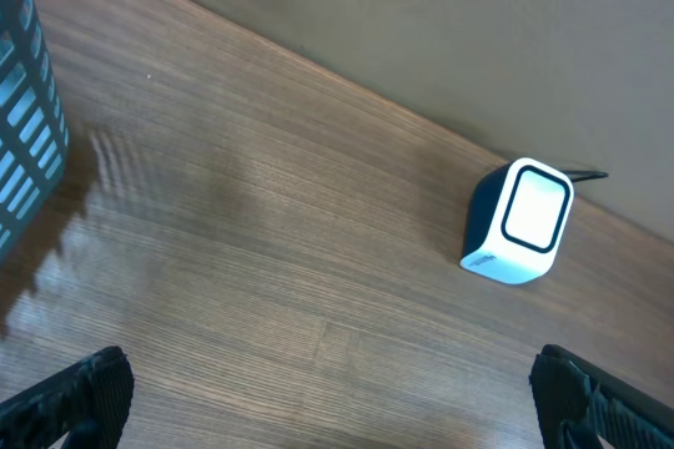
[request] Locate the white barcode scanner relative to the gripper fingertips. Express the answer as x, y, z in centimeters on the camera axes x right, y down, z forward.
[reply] (20.1, -6.3, 33.1)
